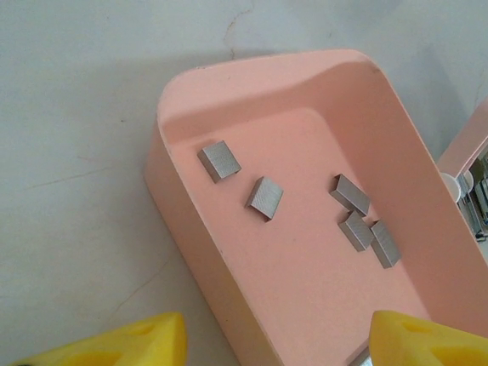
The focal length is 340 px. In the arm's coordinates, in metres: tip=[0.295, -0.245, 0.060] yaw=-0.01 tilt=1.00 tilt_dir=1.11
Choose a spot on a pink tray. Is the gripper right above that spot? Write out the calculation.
Pink tray: pixel (293, 295)
Where the gripper would land: (256, 330)
Error right in the image ≈ 0.038 m
Error up in the image ≈ 0.017 m
Image right, in the arm's axes = (cos(yaw), sin(yaw)) = (cos(-0.01), sin(-0.01)) = (1.000, -0.010)
Image up, in the arm's axes = (-sin(yaw), cos(yaw)) = (0.010, 1.000)
Move = error right × image right + error up × image up = 0.038 × (1.000, -0.010) + 0.017 × (0.010, 1.000) = (0.038, 0.017) m
Target = tip + move = (0.295, -0.245) + (0.038, 0.017) = (0.333, -0.228) m
Length of the move = √(0.038² + 0.017²) = 0.042 m
Lined up (within 0.02 m)? 0.042 ≥ 0.02, so no
